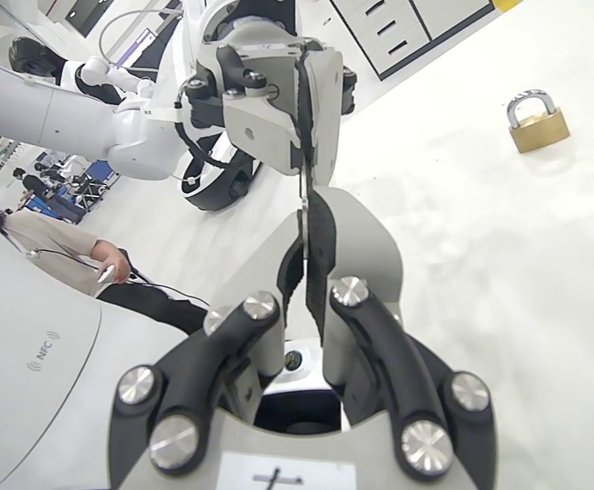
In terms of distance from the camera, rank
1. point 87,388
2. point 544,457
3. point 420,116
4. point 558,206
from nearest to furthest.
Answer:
point 544,457 < point 558,206 < point 87,388 < point 420,116

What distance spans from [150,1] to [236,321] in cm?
608.9

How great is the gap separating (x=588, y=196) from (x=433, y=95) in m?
0.279

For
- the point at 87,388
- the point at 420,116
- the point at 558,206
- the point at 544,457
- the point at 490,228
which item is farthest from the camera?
the point at 420,116

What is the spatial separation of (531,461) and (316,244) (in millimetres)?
205

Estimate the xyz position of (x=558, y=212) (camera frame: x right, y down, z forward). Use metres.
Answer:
(0.212, -0.026, 0.275)

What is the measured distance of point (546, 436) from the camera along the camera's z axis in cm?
20.8

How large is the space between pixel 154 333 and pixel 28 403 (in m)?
0.148

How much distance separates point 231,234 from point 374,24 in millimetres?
1403

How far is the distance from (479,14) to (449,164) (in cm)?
193.1

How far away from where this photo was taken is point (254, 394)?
9.0cm

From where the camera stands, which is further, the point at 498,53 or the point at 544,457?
the point at 498,53

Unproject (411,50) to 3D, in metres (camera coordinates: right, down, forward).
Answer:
(0.671, -1.115, 1.885)

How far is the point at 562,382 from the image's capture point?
0.216 m

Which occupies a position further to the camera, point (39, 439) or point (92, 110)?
point (92, 110)

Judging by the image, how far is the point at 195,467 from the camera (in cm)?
5.8

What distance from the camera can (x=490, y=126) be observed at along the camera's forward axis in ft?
1.229

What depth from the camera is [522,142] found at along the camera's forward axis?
0.319 m

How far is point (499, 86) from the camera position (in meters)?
0.399

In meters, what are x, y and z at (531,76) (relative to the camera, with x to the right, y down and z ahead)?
(0.269, -0.190, 0.373)

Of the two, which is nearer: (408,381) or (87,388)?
(408,381)

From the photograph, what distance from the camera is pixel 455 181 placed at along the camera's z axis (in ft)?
1.200

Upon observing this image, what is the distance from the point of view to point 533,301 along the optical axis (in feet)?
0.830
